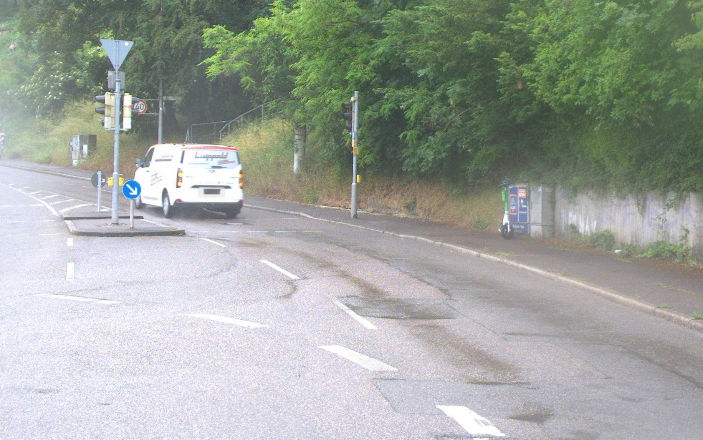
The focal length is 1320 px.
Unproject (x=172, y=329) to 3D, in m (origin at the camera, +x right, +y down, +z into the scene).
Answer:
(-1.84, 1.12, 13.55)

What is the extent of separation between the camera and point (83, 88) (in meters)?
69.2

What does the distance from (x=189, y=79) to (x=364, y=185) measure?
50.9 feet

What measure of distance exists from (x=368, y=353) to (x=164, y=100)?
48.3 m

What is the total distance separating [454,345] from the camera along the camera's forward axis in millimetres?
12830

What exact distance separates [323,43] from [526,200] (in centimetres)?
1047

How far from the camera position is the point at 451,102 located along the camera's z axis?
3396cm

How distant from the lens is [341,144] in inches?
1505

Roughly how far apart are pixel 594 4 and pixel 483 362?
37.0ft

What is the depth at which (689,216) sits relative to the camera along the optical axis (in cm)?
2154

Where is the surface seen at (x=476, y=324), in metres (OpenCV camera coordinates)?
(1.37, 1.13, 14.40)

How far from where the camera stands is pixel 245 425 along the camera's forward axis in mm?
8503

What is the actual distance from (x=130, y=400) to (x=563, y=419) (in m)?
3.08

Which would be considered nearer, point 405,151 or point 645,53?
point 645,53

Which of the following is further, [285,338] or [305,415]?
[285,338]

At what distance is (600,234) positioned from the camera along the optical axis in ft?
83.4

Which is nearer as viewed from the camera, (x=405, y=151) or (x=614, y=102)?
(x=614, y=102)

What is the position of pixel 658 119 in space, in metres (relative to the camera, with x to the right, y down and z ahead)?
(4.74, -1.53, 20.29)

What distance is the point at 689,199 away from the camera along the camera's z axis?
2139 cm

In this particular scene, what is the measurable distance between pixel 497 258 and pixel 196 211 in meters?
12.8

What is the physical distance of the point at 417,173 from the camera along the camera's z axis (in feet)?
121

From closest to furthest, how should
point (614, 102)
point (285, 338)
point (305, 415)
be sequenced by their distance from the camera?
point (305, 415), point (285, 338), point (614, 102)

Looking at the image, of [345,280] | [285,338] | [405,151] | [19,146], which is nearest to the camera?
[285,338]
